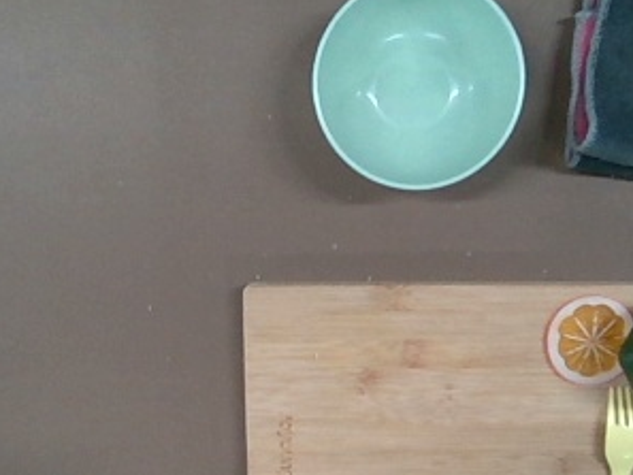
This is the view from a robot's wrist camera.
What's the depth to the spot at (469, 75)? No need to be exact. It's 51 centimetres away.
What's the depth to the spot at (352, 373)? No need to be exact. It's 54 centimetres away.
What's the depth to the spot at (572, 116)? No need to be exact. It's 52 centimetres away.
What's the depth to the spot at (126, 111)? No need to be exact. It's 54 centimetres away.
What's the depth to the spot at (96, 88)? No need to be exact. It's 54 centimetres away.
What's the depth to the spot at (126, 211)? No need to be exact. It's 55 centimetres away.
